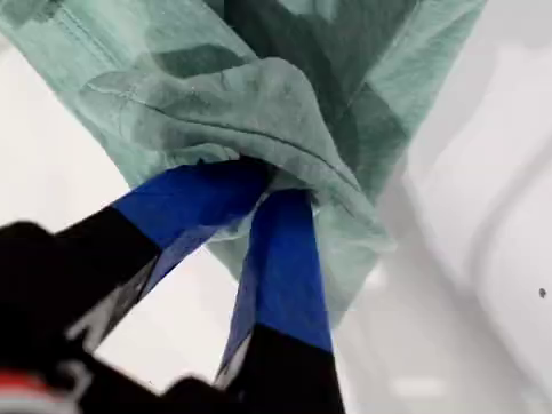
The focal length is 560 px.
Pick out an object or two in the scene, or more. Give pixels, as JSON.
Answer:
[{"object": "t-shirt", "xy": [241, 98]}]

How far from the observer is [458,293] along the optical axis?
0.208m

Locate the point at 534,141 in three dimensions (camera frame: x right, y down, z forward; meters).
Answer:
(0.082, -0.021, 0.182)

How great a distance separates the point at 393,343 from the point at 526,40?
4.79 inches

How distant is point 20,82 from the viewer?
278 mm

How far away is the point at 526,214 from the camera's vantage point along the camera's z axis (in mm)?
189

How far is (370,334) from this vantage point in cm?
23.1

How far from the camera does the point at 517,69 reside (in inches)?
7.01

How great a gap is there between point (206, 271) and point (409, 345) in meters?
0.098

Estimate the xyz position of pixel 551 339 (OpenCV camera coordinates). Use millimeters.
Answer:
(95, 46, 198)

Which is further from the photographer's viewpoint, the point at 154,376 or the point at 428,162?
the point at 154,376

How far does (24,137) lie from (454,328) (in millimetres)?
227

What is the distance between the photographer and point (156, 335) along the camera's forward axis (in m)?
0.293

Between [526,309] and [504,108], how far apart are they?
71mm

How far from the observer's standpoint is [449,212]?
0.657 feet

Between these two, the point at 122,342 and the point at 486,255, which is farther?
the point at 122,342

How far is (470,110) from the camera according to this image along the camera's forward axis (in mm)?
188
